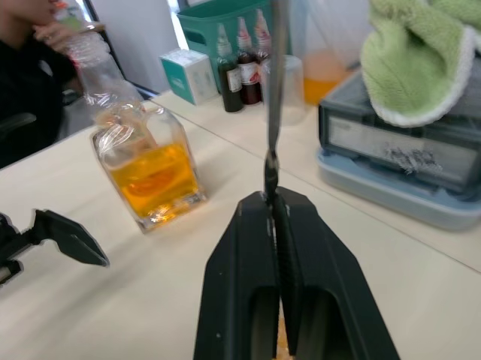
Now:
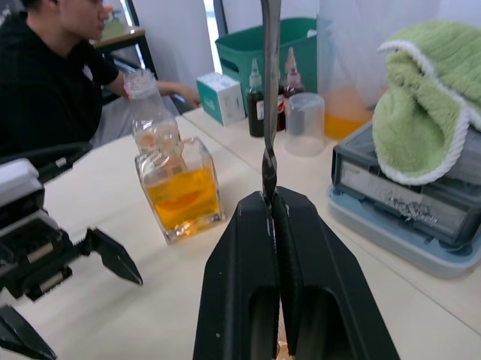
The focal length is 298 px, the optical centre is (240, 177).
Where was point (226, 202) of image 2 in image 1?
[206, 180]
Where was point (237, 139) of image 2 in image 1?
[211, 117]
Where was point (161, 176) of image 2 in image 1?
[126, 155]
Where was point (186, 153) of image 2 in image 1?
[151, 123]
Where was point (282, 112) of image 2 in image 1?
[258, 82]
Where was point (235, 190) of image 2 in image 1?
[215, 167]
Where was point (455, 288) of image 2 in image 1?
[468, 240]
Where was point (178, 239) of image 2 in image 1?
[155, 227]
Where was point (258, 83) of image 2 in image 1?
[228, 51]
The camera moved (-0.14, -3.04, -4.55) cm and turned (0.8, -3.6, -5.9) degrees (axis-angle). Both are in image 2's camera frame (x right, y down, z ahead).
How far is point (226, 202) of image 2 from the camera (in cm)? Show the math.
In image 1: (206, 180)
Lens distortion: small
With the camera's turn undone = (206, 180) rotated by (-0.8, 3.6, 5.9) degrees = (224, 182)
Parallax in y = 182 - 202 = -20 px
Pixels from centre = 182 - 177 = 5 px
Depth = (focal length * move down - pixels from centre * move ahead) / parallax = (298 * (-3.04) - 5 * (-4.55)) / (-20) = (-905.92 - (-22.75)) / (-20) = -883.17 / (-20) = 44.2 cm
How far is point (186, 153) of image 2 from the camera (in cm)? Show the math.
In image 1: (151, 123)
Lens distortion: small
With the camera's turn undone = (151, 123) rotated by (-0.8, 3.6, 5.9) degrees = (177, 120)
Parallax in y = 120 - 153 = -33 px
Pixels from centre = 120 - 177 = -57 px
Depth = (focal length * move down - pixels from centre * move ahead) / parallax = (298 * (-3.04) - (-57) * (-4.55)) / (-33) = (-905.92 - 259.35) / (-33) = -1165.27 / (-33) = 35.3 cm
